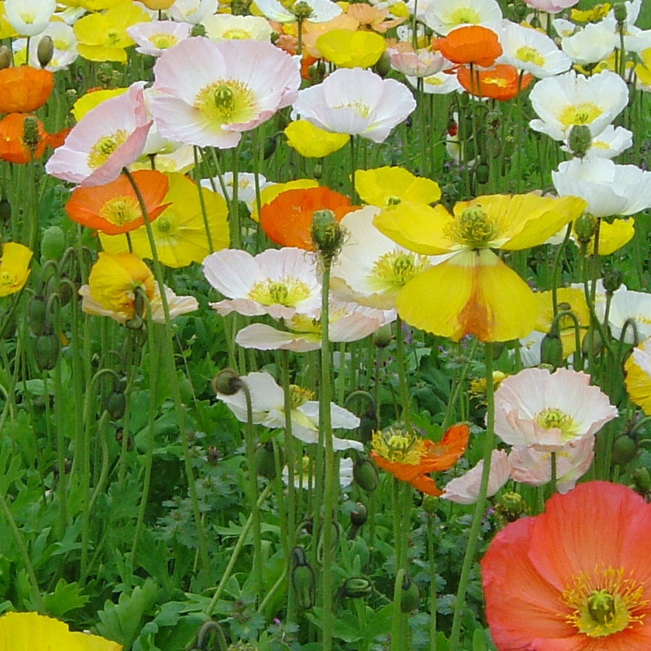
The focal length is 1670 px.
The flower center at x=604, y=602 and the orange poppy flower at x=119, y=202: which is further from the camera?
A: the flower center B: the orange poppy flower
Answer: B
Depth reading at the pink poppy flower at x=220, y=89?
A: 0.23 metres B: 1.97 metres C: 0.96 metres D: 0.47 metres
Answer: C
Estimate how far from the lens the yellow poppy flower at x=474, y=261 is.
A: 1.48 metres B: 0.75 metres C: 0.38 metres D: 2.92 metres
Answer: B
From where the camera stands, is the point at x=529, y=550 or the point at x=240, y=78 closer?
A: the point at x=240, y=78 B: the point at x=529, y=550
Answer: B
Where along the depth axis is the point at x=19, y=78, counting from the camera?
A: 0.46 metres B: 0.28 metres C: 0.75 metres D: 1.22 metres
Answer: D
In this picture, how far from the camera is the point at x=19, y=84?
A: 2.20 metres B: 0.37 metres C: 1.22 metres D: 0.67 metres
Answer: C
